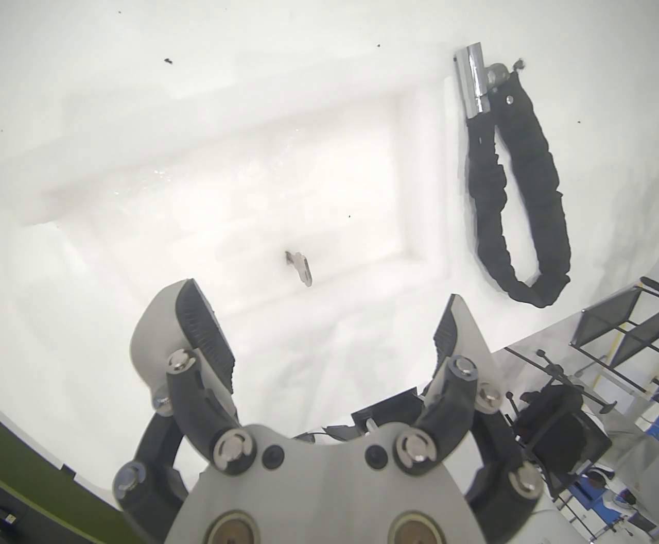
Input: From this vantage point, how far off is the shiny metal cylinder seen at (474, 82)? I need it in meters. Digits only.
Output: 0.177
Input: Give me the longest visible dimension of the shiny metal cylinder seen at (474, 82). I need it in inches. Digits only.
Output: 1.9
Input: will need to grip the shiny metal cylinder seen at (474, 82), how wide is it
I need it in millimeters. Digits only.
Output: 21
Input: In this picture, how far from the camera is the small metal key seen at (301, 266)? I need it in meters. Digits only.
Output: 0.194
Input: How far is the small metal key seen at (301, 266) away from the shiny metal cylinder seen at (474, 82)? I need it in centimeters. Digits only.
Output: 19.3
